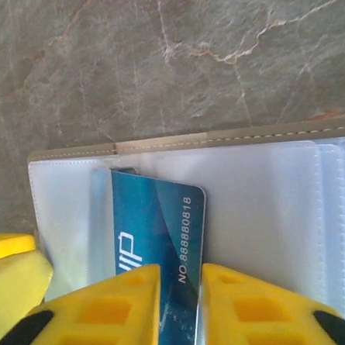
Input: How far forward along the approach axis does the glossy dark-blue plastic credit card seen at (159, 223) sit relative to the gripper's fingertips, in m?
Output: I'd say 0.013 meters.
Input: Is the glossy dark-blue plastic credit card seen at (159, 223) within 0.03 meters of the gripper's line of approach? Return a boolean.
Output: true
